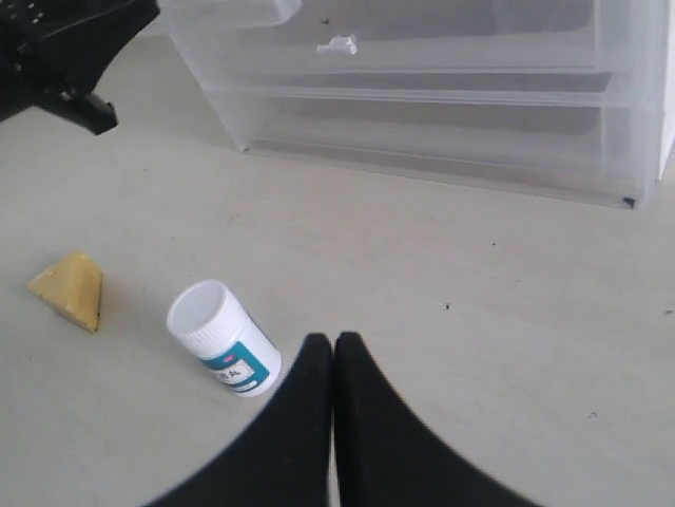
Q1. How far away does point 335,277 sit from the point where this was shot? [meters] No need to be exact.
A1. 0.35 meters

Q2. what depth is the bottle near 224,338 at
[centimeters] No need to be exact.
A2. 26 centimeters

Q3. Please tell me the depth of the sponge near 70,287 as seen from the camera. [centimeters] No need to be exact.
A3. 41 centimeters

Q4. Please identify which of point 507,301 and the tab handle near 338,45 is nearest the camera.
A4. Point 507,301

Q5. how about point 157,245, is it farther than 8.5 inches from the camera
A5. Yep

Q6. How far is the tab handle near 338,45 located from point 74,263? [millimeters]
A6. 276 millimeters

